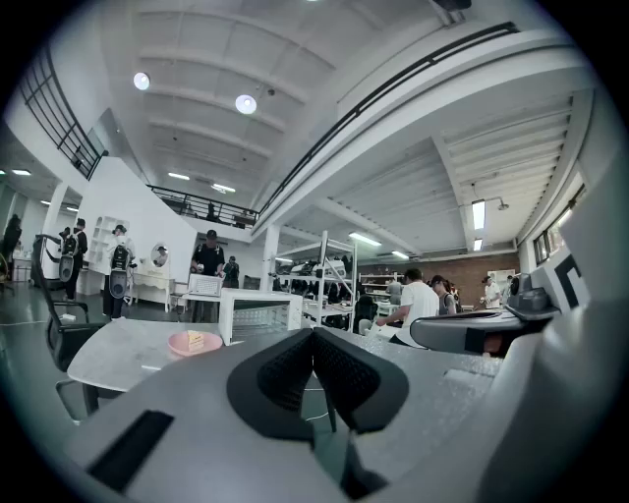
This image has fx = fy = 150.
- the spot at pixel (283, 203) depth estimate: 2903 mm
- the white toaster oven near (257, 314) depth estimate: 906 mm
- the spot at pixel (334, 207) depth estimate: 2735 mm
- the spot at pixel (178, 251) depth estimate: 2896 mm
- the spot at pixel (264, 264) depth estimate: 3296 mm
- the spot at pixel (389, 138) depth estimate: 1061 mm
